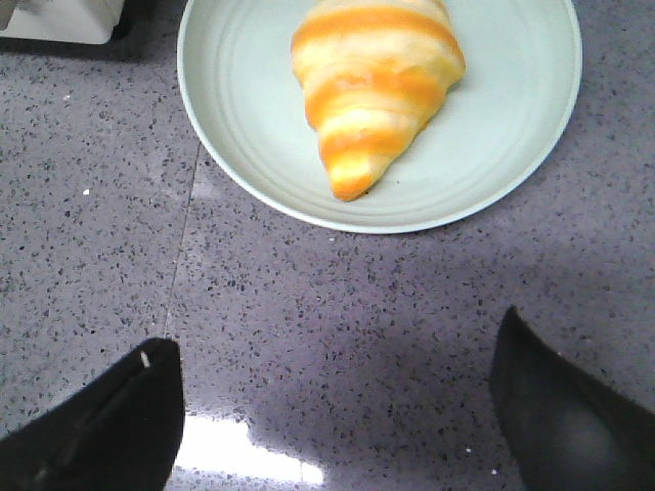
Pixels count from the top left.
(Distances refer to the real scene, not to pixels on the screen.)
Input: Give me the direct distance from pixel (230, 201) to pixel (253, 72). Reply in plain English.
Output: About 2.9 inches apart.
Input: How far into the scene is pixel (253, 72), counting from the camera? Reply in plain English.
Output: Roughly 10.8 inches.
Input: How far is pixel (427, 235) from pixel (27, 264)? Reply in plain English.
Output: That's roughly 7.9 inches.
Input: Is pixel (31, 294) at less than 7 inches from the camera? Return a boolean.
Output: False
Input: Please report the distance between the lens and pixel (456, 174). Reply in plain English.
Output: Around 9.9 inches.
